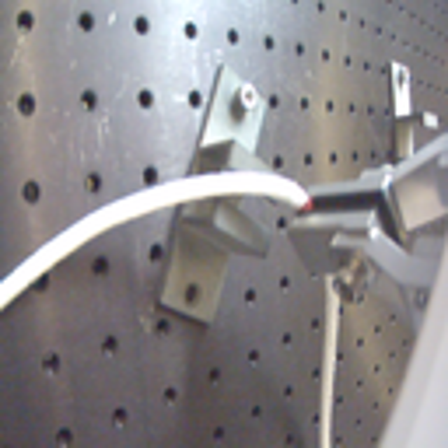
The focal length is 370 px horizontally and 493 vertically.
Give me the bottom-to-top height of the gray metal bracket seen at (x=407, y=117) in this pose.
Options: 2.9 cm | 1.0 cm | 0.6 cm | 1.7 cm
2.9 cm
